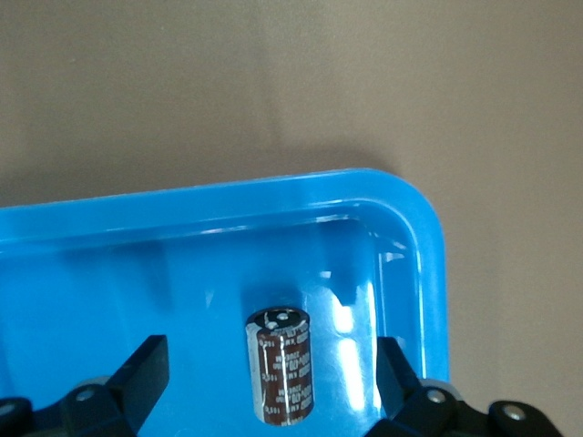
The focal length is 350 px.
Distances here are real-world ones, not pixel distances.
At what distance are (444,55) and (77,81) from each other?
0.561ft

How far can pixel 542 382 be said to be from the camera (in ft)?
0.64

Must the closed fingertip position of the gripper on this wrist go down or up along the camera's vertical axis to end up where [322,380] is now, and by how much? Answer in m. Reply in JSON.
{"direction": "down", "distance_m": 0.022}

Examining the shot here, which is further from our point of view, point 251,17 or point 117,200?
point 251,17

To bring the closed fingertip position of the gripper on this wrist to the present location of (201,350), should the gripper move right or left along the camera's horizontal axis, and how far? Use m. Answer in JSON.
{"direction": "left", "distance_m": 0.038}

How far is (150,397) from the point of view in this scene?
134mm

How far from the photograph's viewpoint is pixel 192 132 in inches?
6.55

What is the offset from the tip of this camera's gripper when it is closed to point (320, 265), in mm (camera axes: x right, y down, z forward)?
(23, -41, 12)

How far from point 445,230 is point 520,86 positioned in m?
0.08

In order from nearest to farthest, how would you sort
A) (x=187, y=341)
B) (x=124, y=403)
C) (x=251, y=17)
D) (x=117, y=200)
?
(x=124, y=403) < (x=117, y=200) < (x=251, y=17) < (x=187, y=341)

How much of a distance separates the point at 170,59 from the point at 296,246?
105 millimetres

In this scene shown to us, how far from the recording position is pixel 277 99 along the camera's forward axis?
165 millimetres

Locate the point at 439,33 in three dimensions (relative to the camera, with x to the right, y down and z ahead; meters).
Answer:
(0.067, -0.088, 0.163)

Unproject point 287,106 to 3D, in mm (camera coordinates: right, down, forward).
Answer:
(-3, -55, 166)

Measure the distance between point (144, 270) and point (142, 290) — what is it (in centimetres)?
1.0

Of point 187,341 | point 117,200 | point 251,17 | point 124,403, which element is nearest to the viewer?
point 124,403

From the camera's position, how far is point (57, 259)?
171mm

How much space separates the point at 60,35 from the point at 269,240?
13.3 centimetres

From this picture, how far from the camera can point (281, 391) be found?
0.514 feet

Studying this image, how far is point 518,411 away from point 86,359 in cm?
18.9

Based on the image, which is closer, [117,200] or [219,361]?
[117,200]

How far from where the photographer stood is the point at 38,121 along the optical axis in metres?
0.16

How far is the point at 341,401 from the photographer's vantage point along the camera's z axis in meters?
0.19

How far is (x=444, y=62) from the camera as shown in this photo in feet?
0.54

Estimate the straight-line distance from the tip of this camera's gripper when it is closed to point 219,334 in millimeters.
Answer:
33

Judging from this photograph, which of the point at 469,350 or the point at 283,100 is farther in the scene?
the point at 469,350

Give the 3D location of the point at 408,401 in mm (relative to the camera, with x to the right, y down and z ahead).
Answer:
(33, 53, 103)
